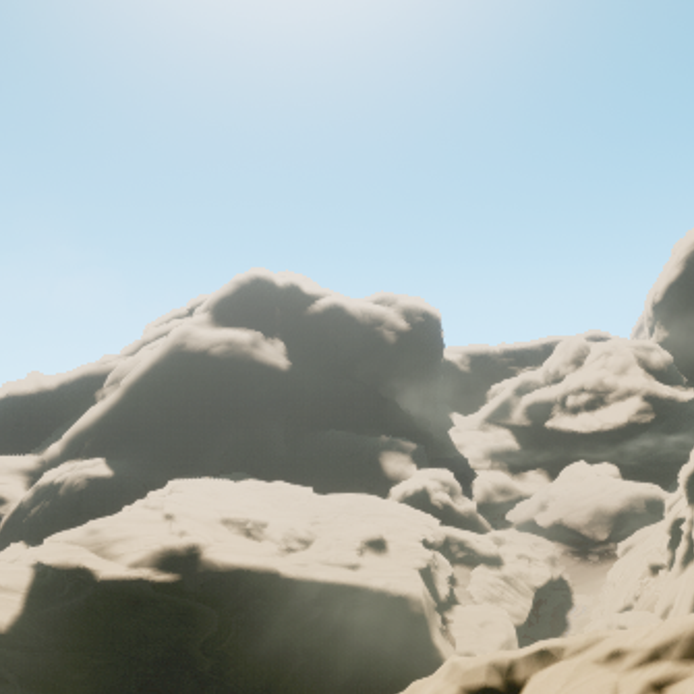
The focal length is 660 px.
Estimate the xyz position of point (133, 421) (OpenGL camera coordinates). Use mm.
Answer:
(-23137, -9151, -78381)

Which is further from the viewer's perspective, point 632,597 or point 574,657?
point 632,597

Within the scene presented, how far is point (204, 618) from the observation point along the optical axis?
3975cm

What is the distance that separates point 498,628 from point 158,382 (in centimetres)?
5083

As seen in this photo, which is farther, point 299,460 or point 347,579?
point 299,460

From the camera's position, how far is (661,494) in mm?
71987

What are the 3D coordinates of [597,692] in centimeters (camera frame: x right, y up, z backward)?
(457, -636, -1083)

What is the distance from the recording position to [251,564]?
1602 inches

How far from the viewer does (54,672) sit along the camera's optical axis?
39.4 meters

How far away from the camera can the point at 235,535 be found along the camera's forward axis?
4464cm

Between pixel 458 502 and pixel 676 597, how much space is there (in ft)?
96.5

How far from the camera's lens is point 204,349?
80.1 metres

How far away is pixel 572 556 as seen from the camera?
2574 inches

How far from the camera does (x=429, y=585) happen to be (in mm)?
44438

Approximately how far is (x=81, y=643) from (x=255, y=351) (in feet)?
150

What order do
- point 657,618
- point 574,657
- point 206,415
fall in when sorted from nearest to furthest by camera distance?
point 574,657, point 657,618, point 206,415

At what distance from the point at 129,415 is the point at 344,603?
46721 millimetres

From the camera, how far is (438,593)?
44.2m

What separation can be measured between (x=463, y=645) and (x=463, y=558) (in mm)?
15156

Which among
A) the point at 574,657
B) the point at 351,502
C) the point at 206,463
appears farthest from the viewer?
the point at 206,463

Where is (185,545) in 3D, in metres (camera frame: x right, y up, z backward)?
(-9.62, -12.49, -41.25)

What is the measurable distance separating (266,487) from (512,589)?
2353cm

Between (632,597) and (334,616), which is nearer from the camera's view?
(334,616)
